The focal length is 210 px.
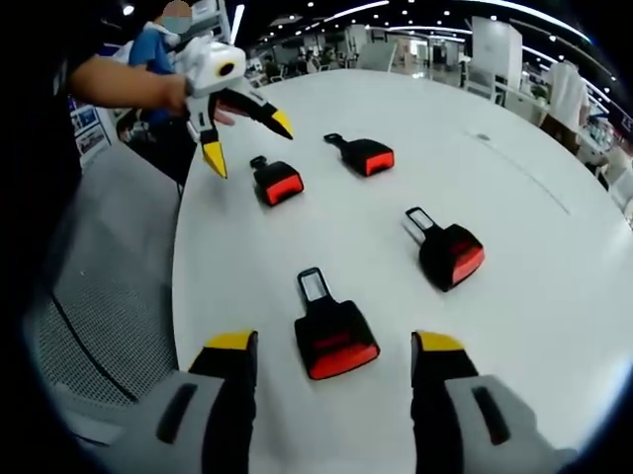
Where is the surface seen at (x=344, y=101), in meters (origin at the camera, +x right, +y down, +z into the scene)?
(0.059, -0.419, 0.519)

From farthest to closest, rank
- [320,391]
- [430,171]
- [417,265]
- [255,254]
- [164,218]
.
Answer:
[164,218]
[430,171]
[255,254]
[417,265]
[320,391]

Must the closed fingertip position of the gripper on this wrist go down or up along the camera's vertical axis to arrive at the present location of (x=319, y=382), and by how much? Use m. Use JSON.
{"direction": "down", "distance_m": 0.040}

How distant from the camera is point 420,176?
247mm

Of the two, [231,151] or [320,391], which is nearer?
[320,391]

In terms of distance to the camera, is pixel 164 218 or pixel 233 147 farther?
pixel 233 147

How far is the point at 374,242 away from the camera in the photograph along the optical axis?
194mm

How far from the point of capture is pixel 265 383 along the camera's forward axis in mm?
128

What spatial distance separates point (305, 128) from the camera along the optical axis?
1.319ft

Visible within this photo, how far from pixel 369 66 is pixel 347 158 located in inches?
63.15

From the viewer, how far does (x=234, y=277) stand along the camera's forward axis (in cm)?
19.3

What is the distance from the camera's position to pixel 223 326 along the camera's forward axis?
0.16 meters

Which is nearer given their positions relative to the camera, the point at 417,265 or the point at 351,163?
the point at 417,265

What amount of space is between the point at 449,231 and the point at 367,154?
14.0 centimetres

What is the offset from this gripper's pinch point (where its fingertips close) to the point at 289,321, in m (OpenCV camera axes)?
(-0.033, 0.003, 0.033)

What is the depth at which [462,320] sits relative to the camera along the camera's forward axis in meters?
0.13

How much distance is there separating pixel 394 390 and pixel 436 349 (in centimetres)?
6.6

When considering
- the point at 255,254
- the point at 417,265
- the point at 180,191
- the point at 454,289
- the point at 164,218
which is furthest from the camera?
the point at 180,191

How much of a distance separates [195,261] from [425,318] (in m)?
0.25

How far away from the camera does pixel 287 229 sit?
0.727 feet

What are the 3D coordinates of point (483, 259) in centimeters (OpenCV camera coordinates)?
(13.6, 1.5, 14.2)

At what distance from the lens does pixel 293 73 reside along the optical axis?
4.42 metres

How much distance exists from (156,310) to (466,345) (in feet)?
1.01

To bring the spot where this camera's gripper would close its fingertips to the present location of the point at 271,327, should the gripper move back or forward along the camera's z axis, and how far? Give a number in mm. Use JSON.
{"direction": "forward", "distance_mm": 32}

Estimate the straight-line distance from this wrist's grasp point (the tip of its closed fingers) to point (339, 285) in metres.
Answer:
0.05

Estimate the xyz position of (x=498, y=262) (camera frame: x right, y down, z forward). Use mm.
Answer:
(175, 21, 155)

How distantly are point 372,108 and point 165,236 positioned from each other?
0.54m
